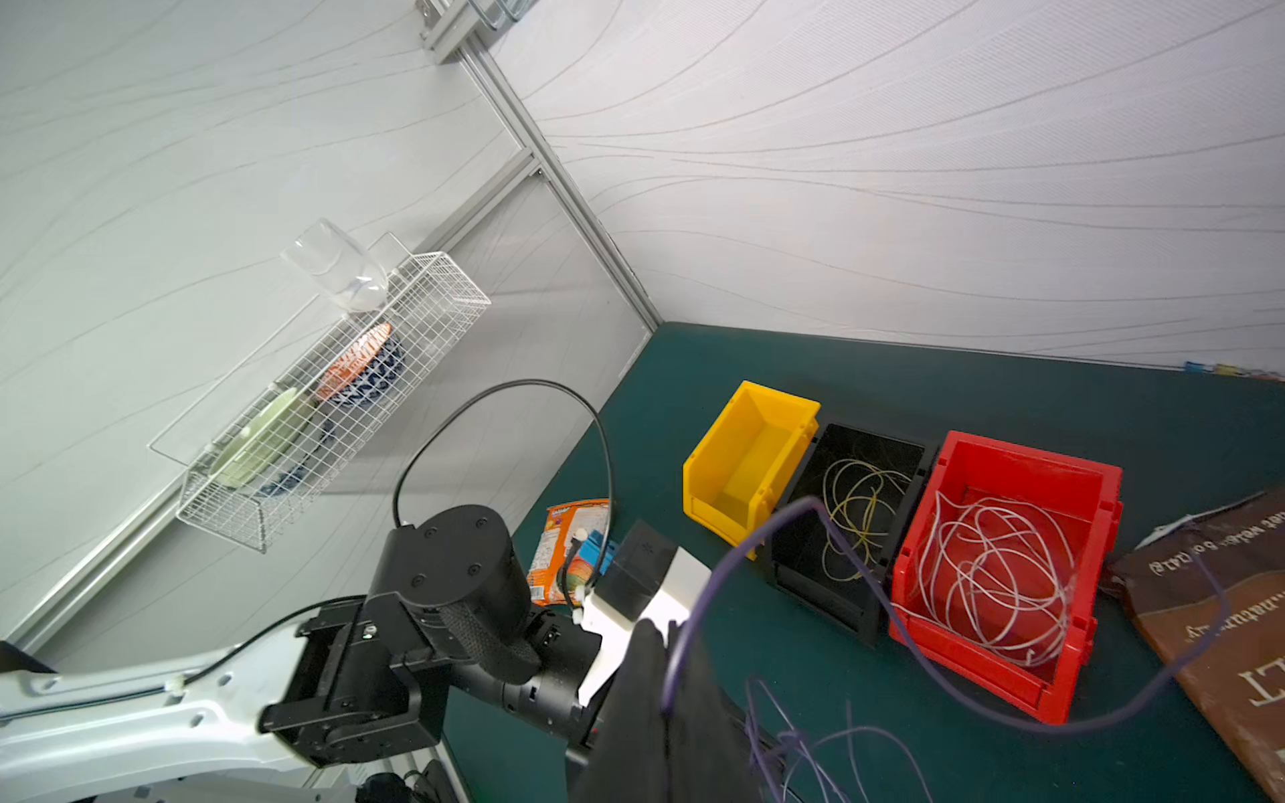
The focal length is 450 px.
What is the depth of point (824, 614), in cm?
44.5
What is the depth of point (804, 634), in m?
0.465
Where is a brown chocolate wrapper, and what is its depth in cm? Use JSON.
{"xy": [1166, 578], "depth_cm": 34.7}
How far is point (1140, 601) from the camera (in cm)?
34.5
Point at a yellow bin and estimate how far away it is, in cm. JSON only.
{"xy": [738, 470], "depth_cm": 61.8}
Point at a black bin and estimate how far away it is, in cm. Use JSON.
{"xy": [796, 547], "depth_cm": 50.9}
